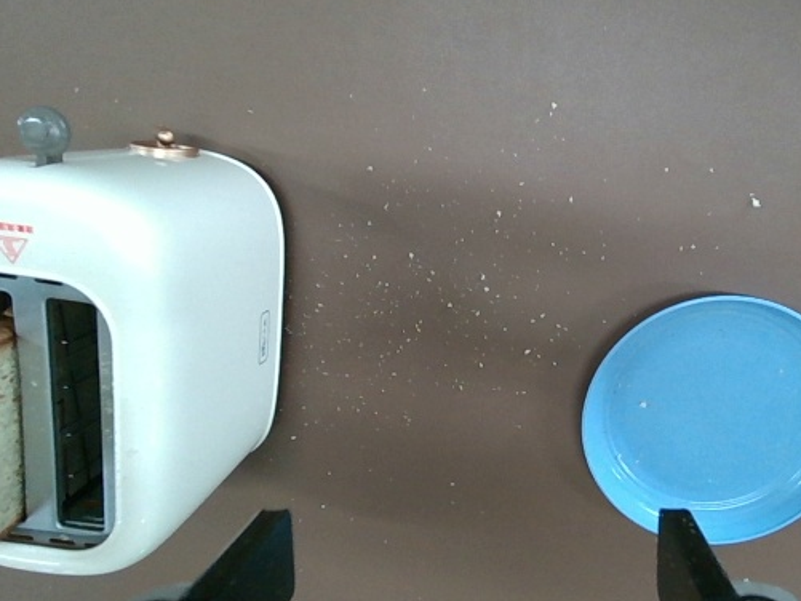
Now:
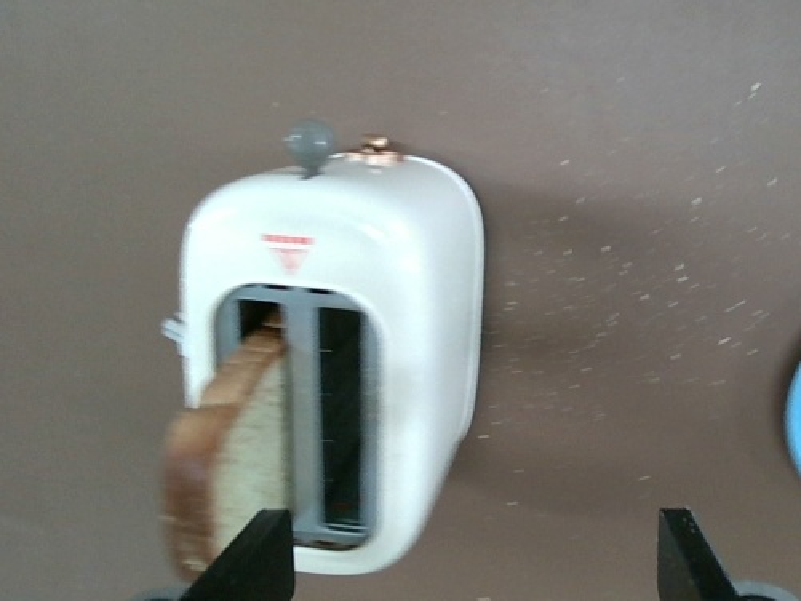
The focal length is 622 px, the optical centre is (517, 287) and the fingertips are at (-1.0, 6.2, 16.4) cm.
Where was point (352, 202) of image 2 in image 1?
[81, 192]
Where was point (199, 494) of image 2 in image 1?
out of view
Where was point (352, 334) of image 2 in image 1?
[92, 327]
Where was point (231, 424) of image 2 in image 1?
out of view
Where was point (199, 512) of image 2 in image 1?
out of view
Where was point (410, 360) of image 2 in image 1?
[142, 355]
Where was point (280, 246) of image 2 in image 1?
[1, 234]
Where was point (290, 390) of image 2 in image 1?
[17, 382]
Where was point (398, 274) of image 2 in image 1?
[126, 268]
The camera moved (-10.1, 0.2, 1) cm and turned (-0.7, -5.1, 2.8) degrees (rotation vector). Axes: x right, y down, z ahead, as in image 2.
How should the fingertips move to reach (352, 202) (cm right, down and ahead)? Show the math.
Same point in image 1: (81, 192)
Lens distortion: small
Without the rotation = (81, 192) rotated by (0.7, 5.1, -2.8) degrees = (154, 209)
Disparity in x = 154 - 352 = -198 px
Pixels from centre = 154 - 517 = -363 px
Depth = (focal length × move right - pixels from centre × move ahead) / disparity = (622 × (-10.1) - (-363) × 1) / (-198) = (-6282.2 - (-363)) / (-198) = -5919.2 / (-198) = 29.9 cm
Right of the camera = (x - centre x) × depth / focal length = (352 - 517) × 29.9 / 622 = -7.9 cm
Down from the camera = (y - centre y) × depth / focal length = (202 - 287) × 29.9 / 622 = -4.1 cm
Offset = (right, down, depth) - fingertips = (-7.9, -4.1, 29.9) - (-1.0, 6.2, 16.4) = (-6.9, -10.3, 13.5) cm
Would the fingertips close on that exact spot? no
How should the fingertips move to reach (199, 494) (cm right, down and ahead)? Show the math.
Same point in image 1: out of view, so can't triangulate
Depth ≈ 24.9 cm
Right of the camera ≈ -12.9 cm
Down from the camera ≈ 8.4 cm
Offset = (right, down, depth) - fingertips = (-12.9, 8.4, 24.9) - (-1.0, 6.2, 16.4) = (-11.9, 2.2, 8.5) cm
Would the fingertips close on that exact spot? no
